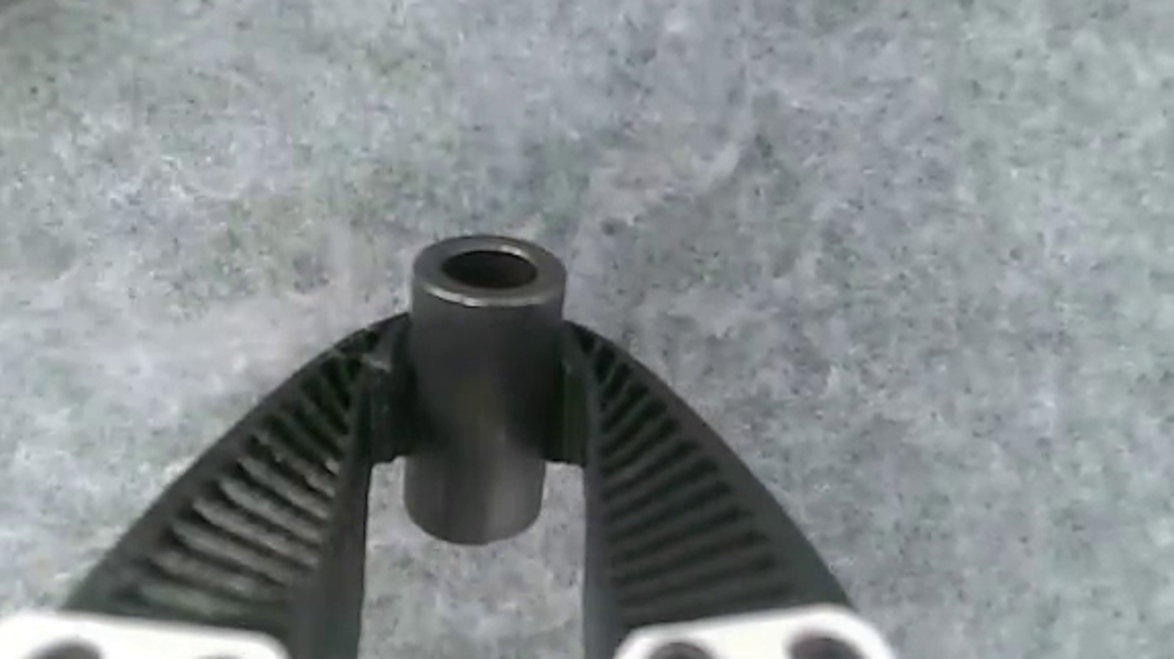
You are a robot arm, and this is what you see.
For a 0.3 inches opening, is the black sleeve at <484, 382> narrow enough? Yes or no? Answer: No
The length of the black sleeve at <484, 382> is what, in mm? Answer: About 40 millimetres
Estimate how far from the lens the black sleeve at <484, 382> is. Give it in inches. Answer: About 4.4 inches
